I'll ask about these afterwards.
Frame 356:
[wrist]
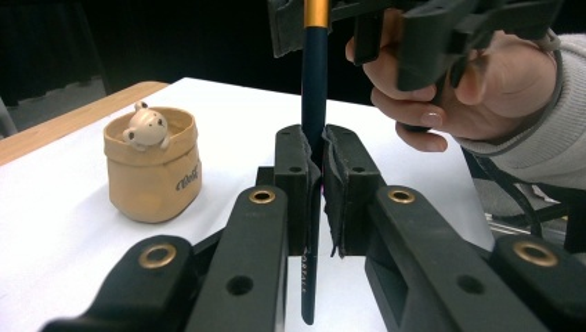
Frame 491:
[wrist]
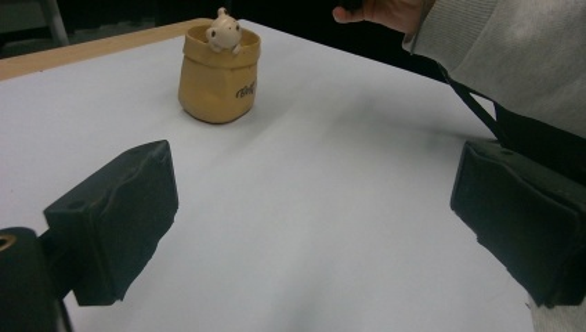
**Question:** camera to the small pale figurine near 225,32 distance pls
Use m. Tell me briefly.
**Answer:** 0.250 m from the camera.

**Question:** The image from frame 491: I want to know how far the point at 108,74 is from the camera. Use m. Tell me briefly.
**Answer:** The depth is 0.357 m.

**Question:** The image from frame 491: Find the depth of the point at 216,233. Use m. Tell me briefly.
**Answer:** About 0.210 m.

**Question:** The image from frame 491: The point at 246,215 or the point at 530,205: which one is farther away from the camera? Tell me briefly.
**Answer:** My answer is the point at 246,215.

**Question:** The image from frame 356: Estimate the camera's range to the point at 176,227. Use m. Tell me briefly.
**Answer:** The camera is 0.266 m from the point at 176,227.

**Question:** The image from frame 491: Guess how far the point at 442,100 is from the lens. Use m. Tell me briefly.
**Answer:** Roughly 0.471 m.

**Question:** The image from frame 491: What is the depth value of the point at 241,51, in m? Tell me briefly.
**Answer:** Estimated at 0.277 m.

